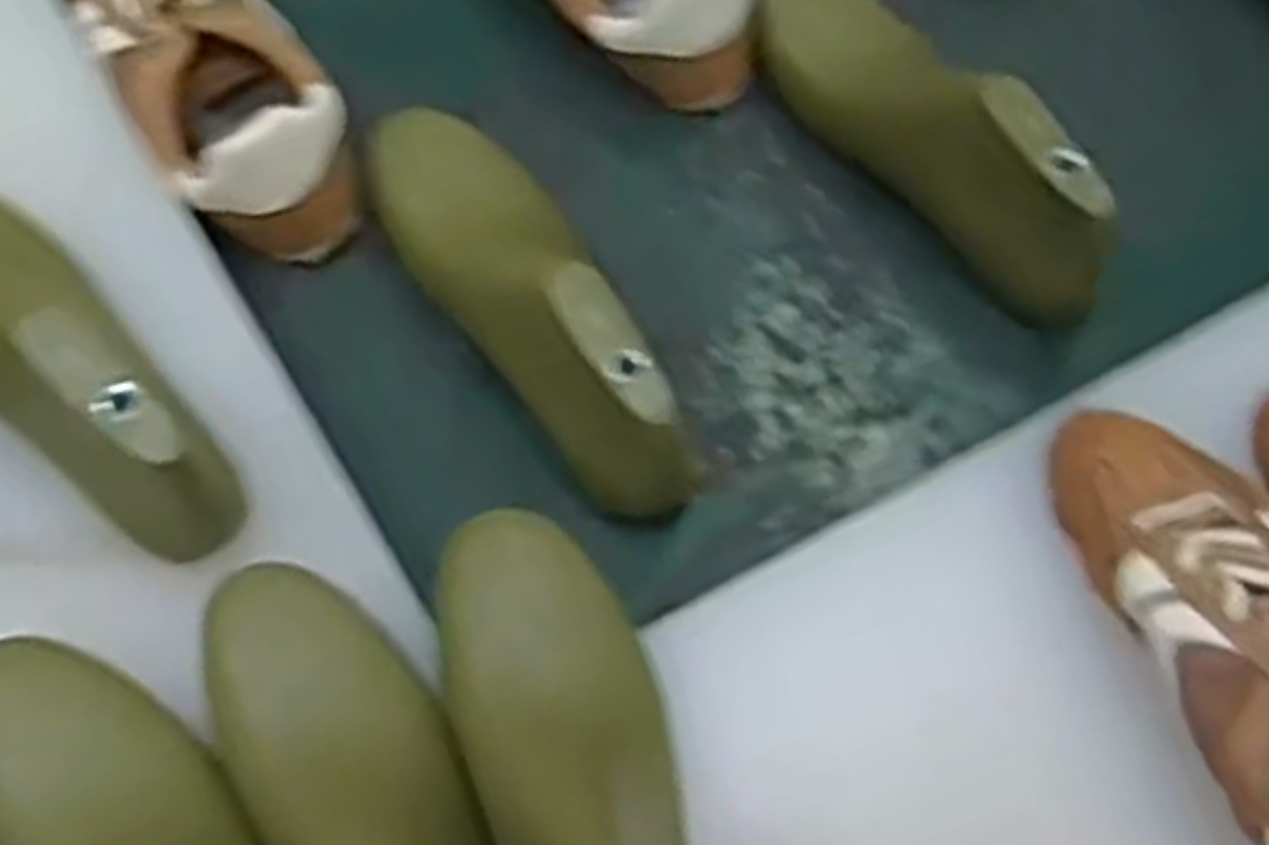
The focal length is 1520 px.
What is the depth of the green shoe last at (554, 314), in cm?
70.8
